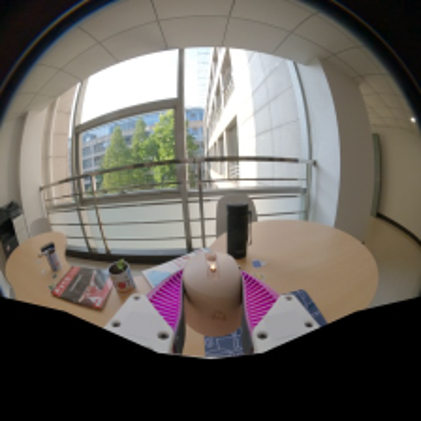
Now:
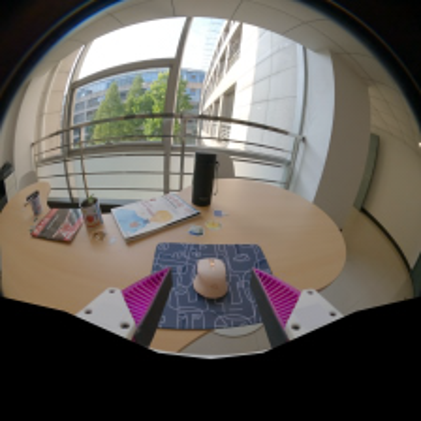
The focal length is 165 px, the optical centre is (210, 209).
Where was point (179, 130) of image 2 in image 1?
[195, 176]
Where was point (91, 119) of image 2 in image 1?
[99, 165]
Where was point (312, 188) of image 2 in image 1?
[332, 211]
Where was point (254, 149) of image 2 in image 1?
[267, 183]
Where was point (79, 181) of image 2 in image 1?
[96, 231]
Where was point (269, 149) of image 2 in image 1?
[283, 181]
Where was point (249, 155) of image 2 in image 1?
[263, 190]
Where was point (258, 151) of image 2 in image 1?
[272, 185]
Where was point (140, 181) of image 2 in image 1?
[159, 230]
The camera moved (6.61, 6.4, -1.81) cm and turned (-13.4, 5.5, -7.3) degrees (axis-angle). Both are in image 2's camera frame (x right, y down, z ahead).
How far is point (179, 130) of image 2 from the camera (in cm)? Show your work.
Same point in image 1: (195, 176)
Lens distortion: too large to triangulate
Depth by eye ~ 157.0 cm
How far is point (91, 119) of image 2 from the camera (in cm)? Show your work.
Same point in image 1: (99, 165)
Lens distortion: too large to triangulate
Depth by eye ~ 132.4 cm
